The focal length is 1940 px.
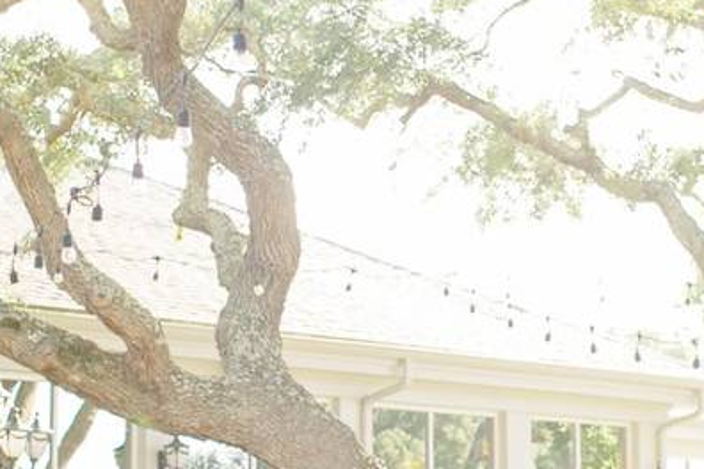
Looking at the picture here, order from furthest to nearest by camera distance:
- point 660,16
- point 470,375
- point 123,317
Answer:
point 470,375 → point 660,16 → point 123,317

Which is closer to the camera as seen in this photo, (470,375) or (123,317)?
(123,317)

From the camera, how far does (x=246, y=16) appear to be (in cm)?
1976

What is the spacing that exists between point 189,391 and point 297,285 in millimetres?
13505

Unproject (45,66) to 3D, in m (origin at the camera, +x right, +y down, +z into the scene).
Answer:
(-2.58, -1.41, 16.32)

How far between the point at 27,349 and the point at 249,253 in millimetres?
1840

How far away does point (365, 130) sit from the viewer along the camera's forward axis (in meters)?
21.2

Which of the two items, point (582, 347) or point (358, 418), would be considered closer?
point (358, 418)

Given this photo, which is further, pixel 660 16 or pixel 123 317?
pixel 660 16

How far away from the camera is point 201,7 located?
1992 cm

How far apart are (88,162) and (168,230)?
412 inches

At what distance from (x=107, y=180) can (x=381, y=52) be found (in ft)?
31.2

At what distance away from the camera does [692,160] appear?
22.7 metres

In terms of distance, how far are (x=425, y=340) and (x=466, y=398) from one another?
1.33m

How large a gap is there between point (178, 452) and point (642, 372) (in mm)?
8883

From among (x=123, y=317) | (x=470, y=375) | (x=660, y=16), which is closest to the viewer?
(x=123, y=317)

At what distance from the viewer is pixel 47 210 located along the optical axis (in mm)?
14300

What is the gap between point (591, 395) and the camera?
29.0 m

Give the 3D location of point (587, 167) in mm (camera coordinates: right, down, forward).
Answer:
(2712, -767, 22329)

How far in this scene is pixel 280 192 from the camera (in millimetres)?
14799

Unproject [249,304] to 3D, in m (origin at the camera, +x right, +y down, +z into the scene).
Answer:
(-0.76, 0.52, 14.41)

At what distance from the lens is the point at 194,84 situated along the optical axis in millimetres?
14998

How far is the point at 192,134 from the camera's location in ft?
50.5
